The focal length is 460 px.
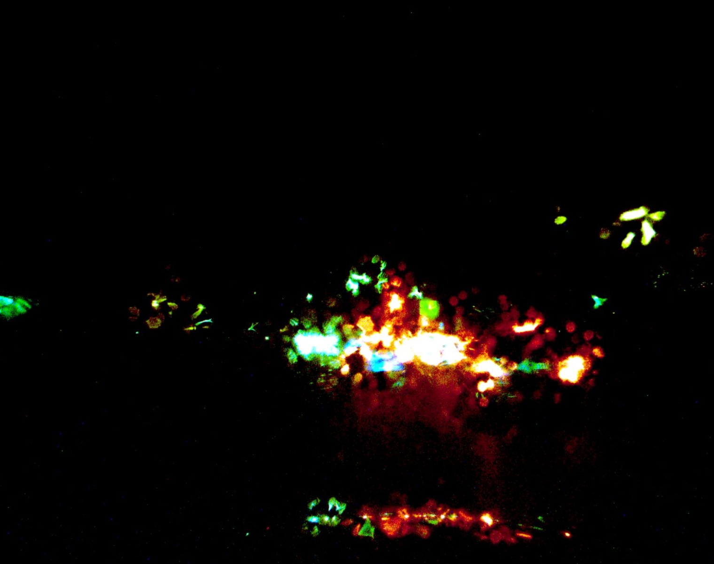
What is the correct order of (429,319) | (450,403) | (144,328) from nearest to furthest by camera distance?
1. (450,403)
2. (144,328)
3. (429,319)

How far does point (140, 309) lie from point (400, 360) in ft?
143

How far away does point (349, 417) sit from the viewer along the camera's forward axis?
8411 mm

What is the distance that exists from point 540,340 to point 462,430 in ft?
7.22

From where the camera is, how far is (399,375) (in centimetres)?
1424

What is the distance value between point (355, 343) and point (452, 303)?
3591 cm

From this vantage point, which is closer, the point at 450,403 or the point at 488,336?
the point at 488,336

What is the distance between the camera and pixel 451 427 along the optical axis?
7.44 meters

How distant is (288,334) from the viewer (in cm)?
5392

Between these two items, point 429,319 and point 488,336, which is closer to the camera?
point 488,336

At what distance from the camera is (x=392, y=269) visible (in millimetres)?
61871

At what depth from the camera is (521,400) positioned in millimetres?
7732

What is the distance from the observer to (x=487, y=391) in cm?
788

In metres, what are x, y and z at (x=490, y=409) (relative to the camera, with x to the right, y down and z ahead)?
(2.39, 2.23, 7.86)

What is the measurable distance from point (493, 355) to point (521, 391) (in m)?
0.78

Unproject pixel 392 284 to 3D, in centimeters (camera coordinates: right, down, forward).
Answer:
(493, 36, 6210)

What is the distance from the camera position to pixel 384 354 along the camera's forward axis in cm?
1436

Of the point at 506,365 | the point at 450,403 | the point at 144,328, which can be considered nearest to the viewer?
the point at 506,365

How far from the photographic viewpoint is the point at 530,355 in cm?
788

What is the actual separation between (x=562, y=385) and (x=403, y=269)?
5446cm

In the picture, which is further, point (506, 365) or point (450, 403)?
point (450, 403)

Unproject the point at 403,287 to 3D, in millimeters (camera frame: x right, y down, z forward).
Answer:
(6411, 748, 61927)

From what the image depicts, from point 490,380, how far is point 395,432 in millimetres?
2093
